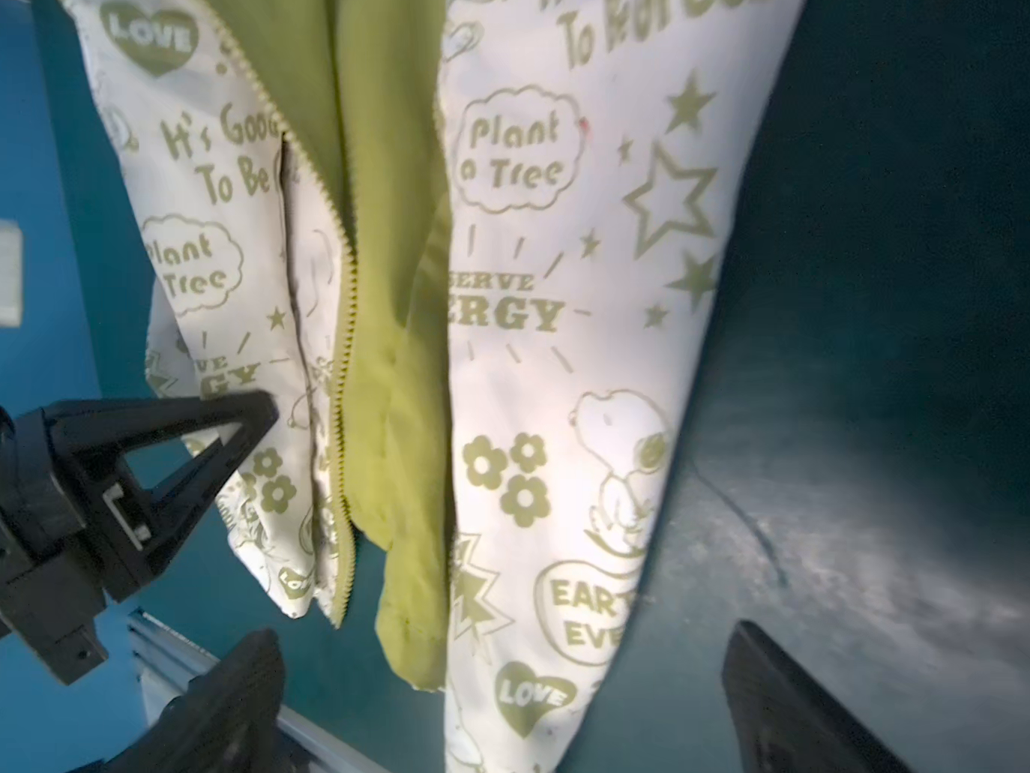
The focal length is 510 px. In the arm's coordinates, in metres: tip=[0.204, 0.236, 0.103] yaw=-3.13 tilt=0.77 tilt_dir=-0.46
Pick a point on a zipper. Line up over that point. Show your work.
Zipper: at (344, 537)
Where the gripper would land: (654, 513)
Gap right in the image ~ -0.170 m
Gap up in the image ~ -0.060 m
Image right, in the arm's axes = (cos(yaw), sin(yaw)) = (cos(-3.13), sin(-3.13)) = (-1.000, -0.012)
Image up, in the arm's axes = (-sin(yaw), cos(yaw)) = (0.012, -1.000)
Move = gap right * image right + gap up * image up = -0.170 * (-1.000, -0.012) + (-0.060) * (0.012, -1.000) = (0.169, 0.062) m
Goal = tip + move = (0.204, 0.236) + (0.169, 0.062) = (0.373, 0.298) m
Distance to move = sqrt(0.169**2 + 0.062**2) = 0.180 m
Already lined up (within 0.02 m)? 0.180 >= 0.02, so no
